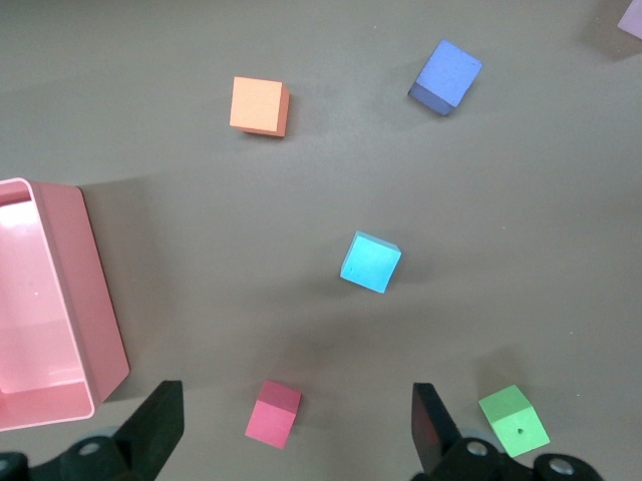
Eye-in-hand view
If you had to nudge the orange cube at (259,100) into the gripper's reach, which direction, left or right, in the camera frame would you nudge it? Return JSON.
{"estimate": "right"}
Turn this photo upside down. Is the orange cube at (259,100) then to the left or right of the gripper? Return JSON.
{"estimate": "right"}
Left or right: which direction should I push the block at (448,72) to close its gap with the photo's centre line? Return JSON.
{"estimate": "left"}
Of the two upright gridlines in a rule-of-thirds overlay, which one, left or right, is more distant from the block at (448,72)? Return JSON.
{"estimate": "left"}
